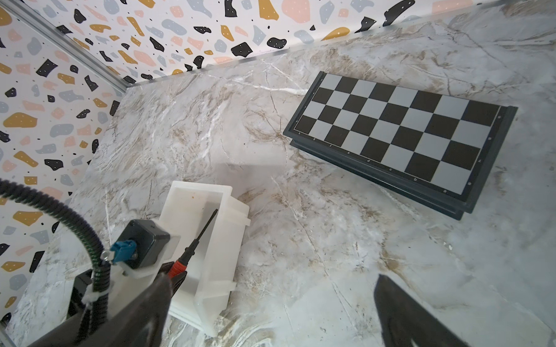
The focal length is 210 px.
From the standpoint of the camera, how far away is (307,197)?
324mm

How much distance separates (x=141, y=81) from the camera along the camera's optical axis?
0.727 meters

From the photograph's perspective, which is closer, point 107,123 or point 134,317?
point 134,317

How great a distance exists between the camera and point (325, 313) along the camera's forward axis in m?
0.262

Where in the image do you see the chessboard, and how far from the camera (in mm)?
(398, 136), 267 mm

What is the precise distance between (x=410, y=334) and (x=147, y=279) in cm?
21.4

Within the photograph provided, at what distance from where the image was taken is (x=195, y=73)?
584 millimetres

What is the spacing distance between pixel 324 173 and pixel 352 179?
1.64 inches

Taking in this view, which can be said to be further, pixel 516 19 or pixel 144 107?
pixel 144 107

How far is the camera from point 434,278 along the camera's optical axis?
23.5 cm

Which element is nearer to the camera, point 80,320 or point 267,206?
point 80,320

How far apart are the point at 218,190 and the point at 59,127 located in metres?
0.686

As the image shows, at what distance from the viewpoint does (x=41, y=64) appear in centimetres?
57.5

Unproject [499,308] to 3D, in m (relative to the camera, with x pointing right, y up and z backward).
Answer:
(0.215, -0.123, -0.210)

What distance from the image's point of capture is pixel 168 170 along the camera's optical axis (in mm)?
478

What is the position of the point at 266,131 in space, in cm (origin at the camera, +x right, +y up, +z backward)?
(-2.4, 7.8, -40.5)

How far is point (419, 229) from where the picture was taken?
0.256 metres

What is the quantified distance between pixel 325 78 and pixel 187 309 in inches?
15.32
